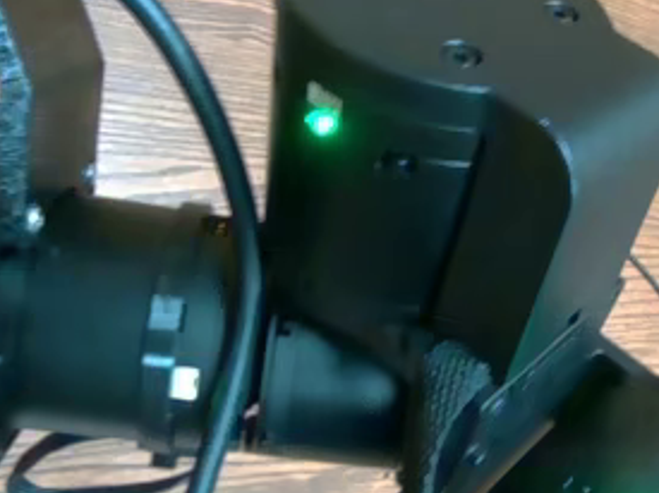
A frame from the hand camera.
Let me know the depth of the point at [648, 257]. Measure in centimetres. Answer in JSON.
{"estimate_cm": 63.8}
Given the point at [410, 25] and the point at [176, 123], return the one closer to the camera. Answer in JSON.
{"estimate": "point at [410, 25]"}
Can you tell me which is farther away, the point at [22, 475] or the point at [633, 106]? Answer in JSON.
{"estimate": "point at [22, 475]"}
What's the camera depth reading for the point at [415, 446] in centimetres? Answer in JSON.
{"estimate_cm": 14.2}
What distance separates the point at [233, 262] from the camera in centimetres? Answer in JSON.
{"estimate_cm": 17.3}
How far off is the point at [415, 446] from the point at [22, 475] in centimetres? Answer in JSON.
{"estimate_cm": 27.4}
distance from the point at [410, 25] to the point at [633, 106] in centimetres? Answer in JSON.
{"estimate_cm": 3.7}
